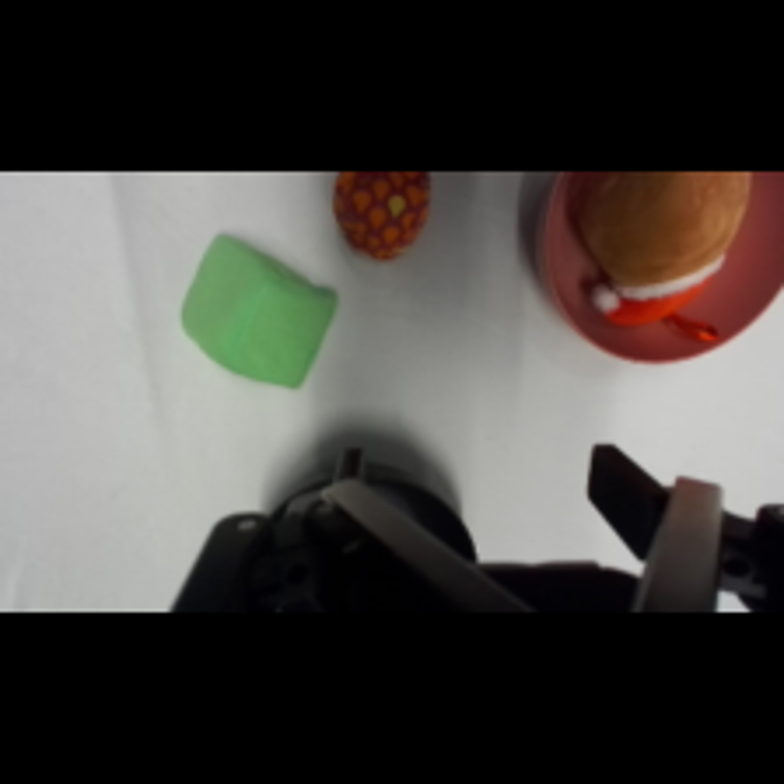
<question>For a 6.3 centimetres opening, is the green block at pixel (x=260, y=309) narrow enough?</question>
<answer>nope</answer>
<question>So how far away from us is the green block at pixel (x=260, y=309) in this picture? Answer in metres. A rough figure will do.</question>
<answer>0.28 metres</answer>
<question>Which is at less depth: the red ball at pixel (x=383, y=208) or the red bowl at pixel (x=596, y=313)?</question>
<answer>the red ball</answer>
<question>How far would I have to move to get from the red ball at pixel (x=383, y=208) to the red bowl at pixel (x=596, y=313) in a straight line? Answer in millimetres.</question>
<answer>183 millimetres</answer>
